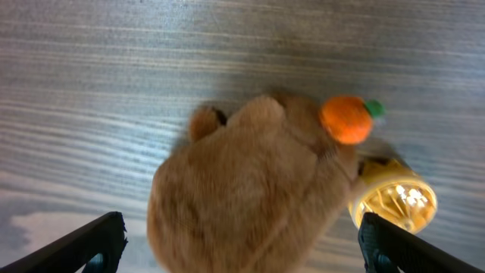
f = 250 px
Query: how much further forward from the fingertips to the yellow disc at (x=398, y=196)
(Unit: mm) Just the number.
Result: 47
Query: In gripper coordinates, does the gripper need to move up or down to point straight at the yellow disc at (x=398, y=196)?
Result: down
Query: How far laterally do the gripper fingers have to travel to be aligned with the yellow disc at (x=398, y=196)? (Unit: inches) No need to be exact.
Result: right by 4
